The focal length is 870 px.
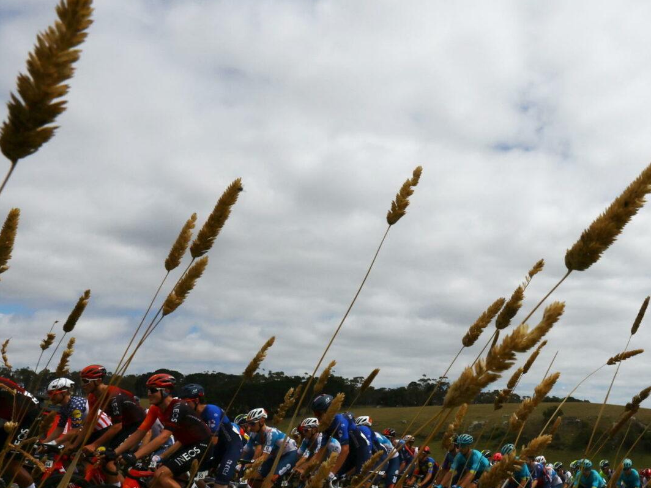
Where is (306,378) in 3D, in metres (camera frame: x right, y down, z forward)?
(-0.05, 0.41, 2.61)

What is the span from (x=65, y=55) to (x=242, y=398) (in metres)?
2.12

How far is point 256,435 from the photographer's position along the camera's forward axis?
449 cm

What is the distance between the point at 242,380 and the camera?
8.82ft

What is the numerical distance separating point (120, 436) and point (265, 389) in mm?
4692

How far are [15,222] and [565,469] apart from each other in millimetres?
3589

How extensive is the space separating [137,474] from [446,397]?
8245 millimetres

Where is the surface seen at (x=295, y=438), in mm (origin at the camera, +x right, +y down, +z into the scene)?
(-232, 1646, 7333)

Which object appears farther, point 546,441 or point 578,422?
point 578,422

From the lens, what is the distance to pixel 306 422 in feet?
39.0

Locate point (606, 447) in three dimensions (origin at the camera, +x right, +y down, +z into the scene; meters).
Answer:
(0.88, 0.64, 2.61)

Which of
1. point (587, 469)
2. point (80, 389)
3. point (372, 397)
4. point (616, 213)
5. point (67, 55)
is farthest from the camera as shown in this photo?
point (80, 389)

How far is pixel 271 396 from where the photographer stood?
4721mm

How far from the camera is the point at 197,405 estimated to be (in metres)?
10.3

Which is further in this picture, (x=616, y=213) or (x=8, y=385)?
(x=8, y=385)

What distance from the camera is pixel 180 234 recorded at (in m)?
2.22

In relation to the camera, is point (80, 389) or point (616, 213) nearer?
point (616, 213)

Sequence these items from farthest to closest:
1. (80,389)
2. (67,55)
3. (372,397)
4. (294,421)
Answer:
(80,389) > (372,397) > (294,421) > (67,55)

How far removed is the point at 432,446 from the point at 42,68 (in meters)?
1.69

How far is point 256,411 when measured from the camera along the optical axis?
39.7 feet

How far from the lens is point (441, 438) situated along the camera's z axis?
8.01 feet

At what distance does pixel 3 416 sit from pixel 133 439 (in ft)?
11.5

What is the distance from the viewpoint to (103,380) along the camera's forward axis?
232 centimetres
